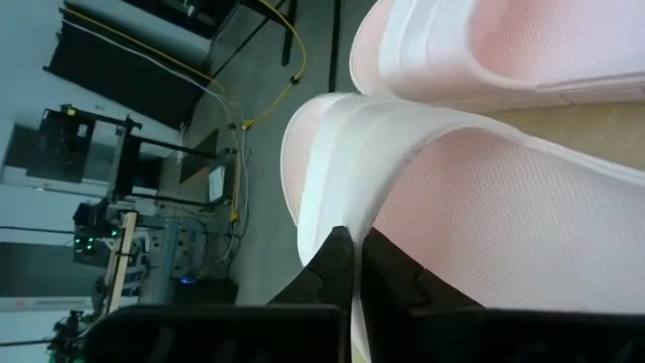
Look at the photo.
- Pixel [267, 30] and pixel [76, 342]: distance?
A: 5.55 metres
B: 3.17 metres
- B
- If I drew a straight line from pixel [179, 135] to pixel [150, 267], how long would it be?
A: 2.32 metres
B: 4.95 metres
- A
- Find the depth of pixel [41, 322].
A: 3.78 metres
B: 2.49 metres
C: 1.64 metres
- A
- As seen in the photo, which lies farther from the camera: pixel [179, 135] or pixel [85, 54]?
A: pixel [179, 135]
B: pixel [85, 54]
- A
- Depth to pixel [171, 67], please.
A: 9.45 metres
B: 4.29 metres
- B
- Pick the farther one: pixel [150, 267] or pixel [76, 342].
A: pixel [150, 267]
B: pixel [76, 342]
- A
